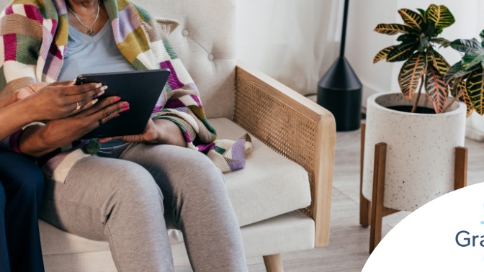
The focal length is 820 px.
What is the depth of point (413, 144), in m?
2.29
